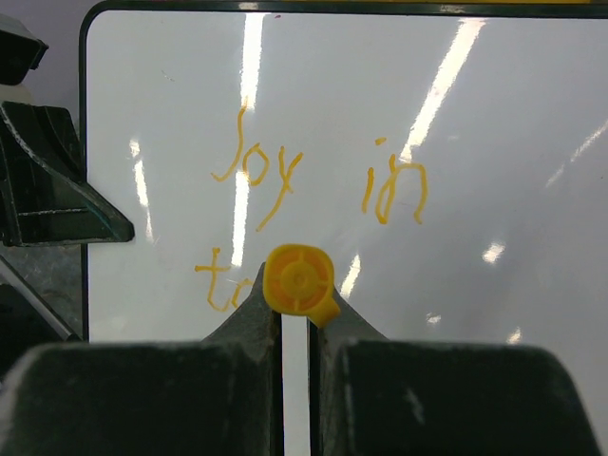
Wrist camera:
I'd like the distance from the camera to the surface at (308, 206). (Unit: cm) 21.4
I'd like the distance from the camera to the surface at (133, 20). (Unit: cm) 23.1
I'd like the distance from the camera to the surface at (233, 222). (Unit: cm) 23.2
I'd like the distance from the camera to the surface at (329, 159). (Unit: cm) 20.5
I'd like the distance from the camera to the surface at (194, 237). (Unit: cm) 24.3
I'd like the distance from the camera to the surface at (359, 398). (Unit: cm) 3.6
